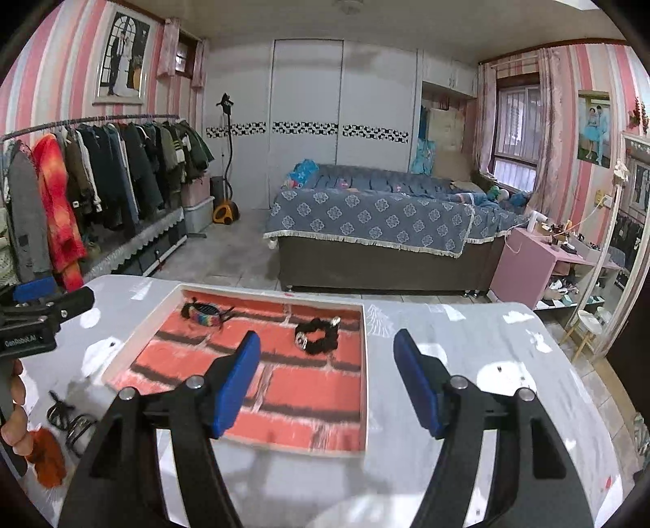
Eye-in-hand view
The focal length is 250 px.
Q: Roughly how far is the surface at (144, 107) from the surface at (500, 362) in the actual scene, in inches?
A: 121.0
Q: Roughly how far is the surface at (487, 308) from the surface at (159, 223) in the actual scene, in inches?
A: 94.1
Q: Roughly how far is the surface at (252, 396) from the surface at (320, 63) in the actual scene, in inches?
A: 142.9
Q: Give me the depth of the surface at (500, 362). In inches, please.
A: 11.7
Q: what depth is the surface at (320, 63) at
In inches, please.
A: 99.2
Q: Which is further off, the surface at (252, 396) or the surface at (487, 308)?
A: surface at (487, 308)
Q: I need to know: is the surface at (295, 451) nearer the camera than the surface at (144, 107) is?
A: Yes.
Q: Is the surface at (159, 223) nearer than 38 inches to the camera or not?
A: No.
